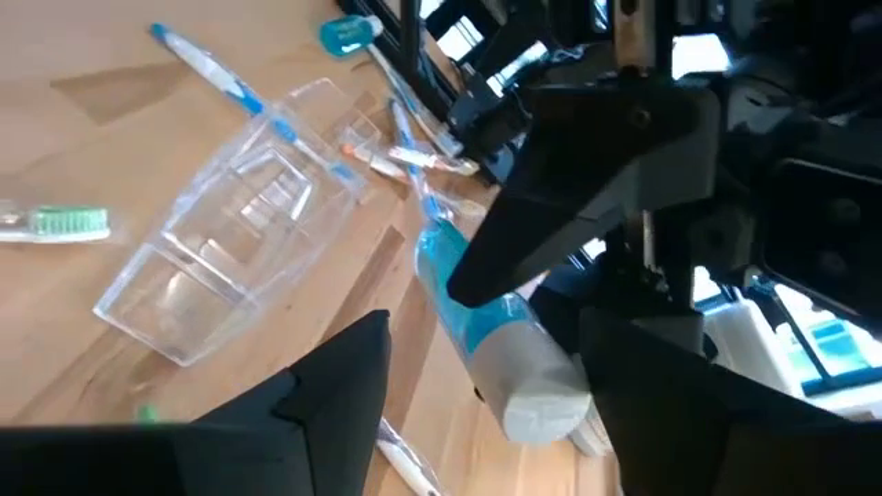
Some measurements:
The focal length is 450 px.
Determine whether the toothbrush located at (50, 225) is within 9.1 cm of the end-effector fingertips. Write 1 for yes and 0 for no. 0
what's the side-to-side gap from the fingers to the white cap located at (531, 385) right by 0.7 cm
